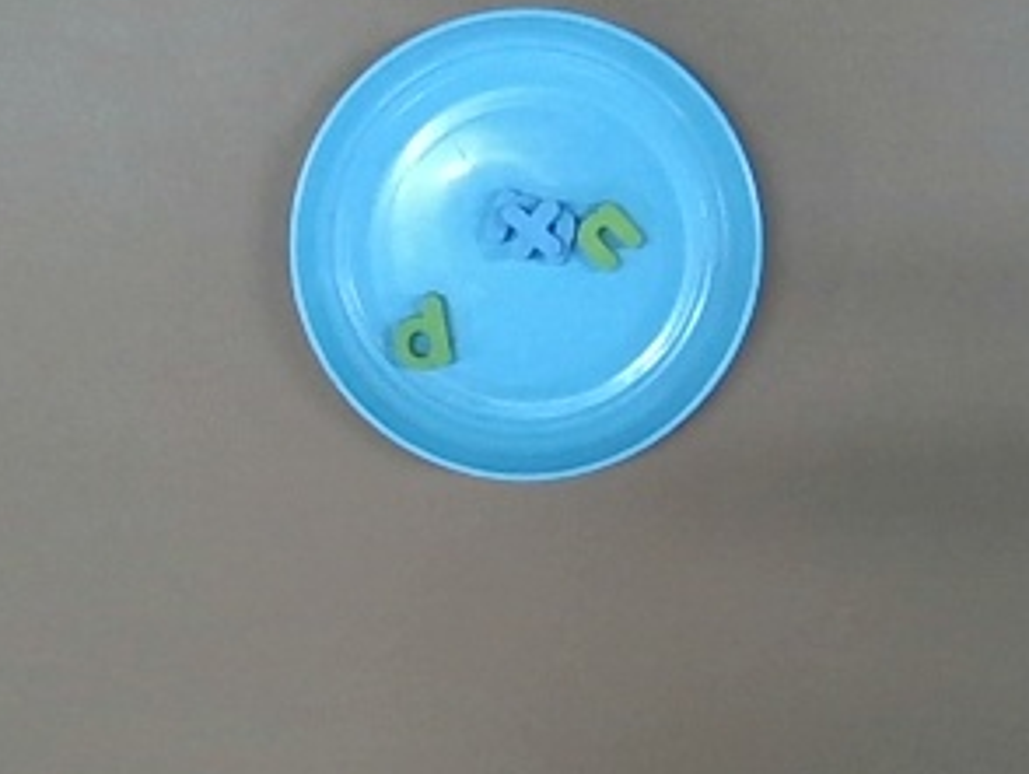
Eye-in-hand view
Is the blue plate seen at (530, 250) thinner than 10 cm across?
No.

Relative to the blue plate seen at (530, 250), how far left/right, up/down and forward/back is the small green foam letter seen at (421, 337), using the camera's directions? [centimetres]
5 cm left / 4 cm down / 1 cm forward.

